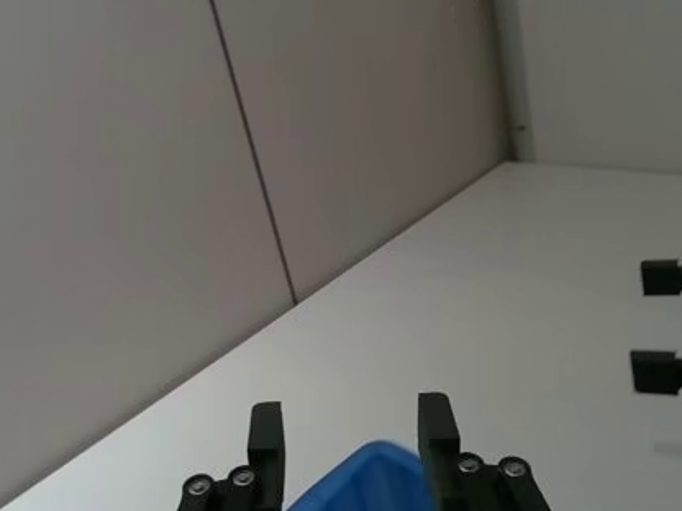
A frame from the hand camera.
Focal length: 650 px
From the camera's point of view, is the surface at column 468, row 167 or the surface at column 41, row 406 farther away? The surface at column 468, row 167 is the farther one.
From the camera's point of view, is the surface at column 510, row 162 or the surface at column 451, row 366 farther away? The surface at column 510, row 162 is the farther one.
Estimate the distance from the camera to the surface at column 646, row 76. The surface at column 646, row 76 sits about 75.8 cm away.
